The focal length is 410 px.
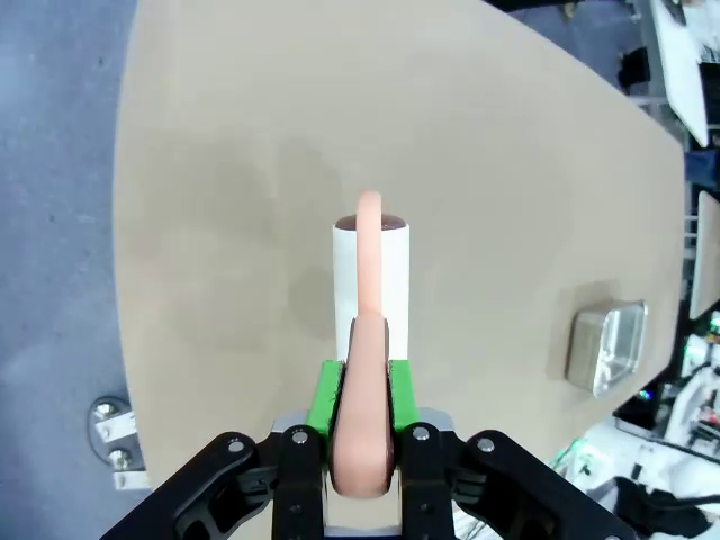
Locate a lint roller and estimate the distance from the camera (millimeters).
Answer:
(371, 282), 195 millimeters

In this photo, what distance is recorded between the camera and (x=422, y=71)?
1.079ft

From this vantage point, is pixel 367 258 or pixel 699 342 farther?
pixel 699 342

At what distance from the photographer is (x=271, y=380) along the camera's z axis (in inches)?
11.61

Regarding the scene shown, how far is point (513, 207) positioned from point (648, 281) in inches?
19.91

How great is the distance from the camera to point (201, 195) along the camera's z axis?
0.251 metres

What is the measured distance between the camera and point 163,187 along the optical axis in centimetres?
23.7

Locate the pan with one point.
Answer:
[608,348]

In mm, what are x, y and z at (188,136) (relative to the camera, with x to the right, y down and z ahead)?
(-111, -91, 240)

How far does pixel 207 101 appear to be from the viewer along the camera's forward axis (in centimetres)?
24.2

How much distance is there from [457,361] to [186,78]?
34.5cm

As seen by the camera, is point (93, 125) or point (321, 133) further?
point (93, 125)

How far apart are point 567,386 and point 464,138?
1.307 feet

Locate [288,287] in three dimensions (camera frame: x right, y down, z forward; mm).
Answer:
(-51, 8, 293)

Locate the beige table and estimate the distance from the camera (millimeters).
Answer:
(506, 169), 400 millimeters

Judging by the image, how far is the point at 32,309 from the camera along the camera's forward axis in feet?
2.713

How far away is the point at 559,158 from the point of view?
45.4cm

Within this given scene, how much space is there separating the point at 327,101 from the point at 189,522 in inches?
11.06

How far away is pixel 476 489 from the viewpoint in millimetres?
103

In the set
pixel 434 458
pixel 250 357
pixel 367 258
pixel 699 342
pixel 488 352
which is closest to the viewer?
pixel 434 458
